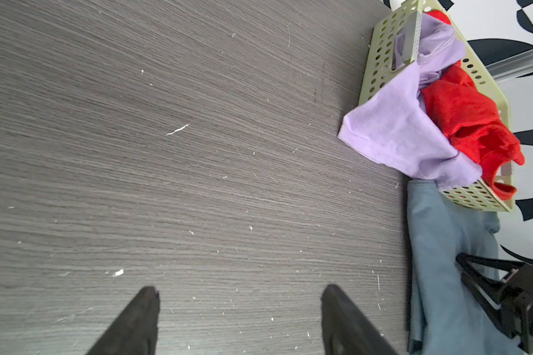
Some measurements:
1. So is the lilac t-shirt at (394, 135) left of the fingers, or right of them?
right
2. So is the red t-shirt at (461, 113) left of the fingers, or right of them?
right
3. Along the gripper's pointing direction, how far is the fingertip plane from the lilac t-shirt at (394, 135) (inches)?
10.0 in
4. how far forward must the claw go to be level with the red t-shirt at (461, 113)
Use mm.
236 mm
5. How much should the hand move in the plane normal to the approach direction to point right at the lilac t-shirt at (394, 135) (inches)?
right by 8.1 in and down by 2.1 in
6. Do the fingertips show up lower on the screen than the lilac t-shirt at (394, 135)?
yes
